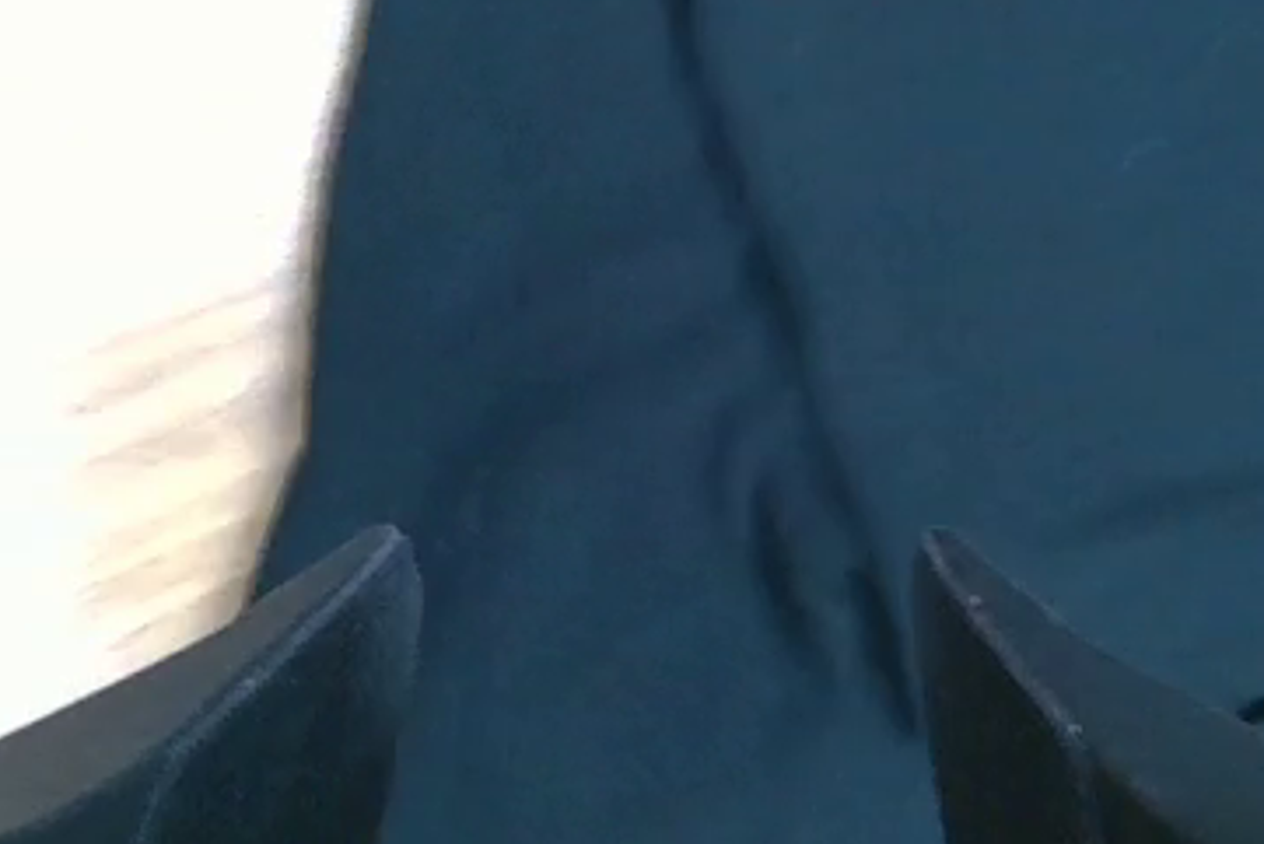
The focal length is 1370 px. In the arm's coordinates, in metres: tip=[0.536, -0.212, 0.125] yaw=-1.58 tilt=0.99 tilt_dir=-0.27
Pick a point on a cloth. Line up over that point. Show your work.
Cloth: at (1003, 12)
Where the gripper would land: (480, 512)
Offset right in the image ~ 0.103 m
Offset up in the image ~ 0.099 m
Image right, in the arm's axes = (cos(yaw), sin(yaw)) = (cos(-1.58), sin(-1.58)) = (-0.009, -1.000)
Image up, in the arm's axes = (-sin(yaw), cos(yaw)) = (1.000, -0.009)
Move = offset right * image right + offset up * image up = 0.103 * (-0.009, -1.000) + 0.099 * (1.000, -0.009) = (0.098, -0.104) m
Goal = tip + move = (0.536, -0.212) + (0.098, -0.104) = (0.634, -0.316) m
Distance to move = sqrt(0.098**2 + (-0.104)**2) = 0.143 m
Lined up before the move (within 0.02 m)? 0.143 >= 0.02, so no
